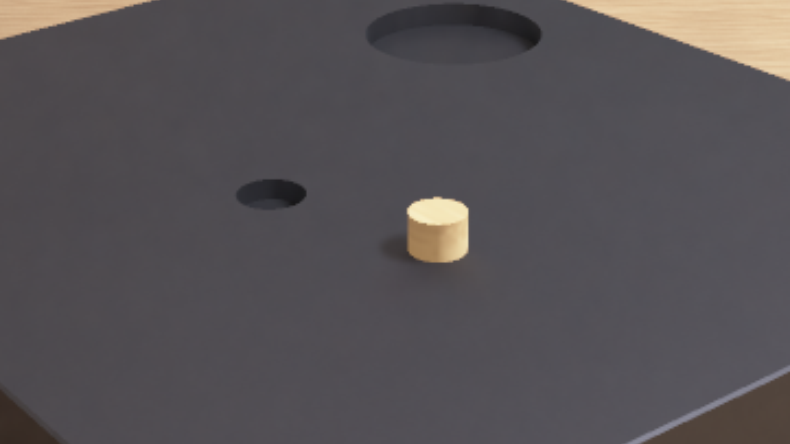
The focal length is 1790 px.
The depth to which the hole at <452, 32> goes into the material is 0.2 inches.
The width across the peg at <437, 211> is 0.4 inches.
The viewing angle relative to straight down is 64°.
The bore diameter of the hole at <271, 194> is 0.5 inches.
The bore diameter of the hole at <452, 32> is 1.4 inches.
